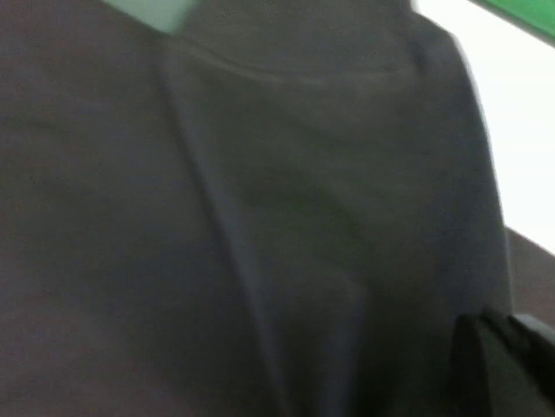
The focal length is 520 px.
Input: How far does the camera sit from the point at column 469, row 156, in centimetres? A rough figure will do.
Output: Approximately 18 cm.
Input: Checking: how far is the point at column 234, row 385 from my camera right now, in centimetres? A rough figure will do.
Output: Approximately 17 cm.
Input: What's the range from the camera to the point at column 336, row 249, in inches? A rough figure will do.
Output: Approximately 7 in.
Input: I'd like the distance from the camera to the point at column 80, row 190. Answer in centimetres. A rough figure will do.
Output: Approximately 20 cm.
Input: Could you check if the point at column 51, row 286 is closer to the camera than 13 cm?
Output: No.
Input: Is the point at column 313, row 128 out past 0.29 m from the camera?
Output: No.
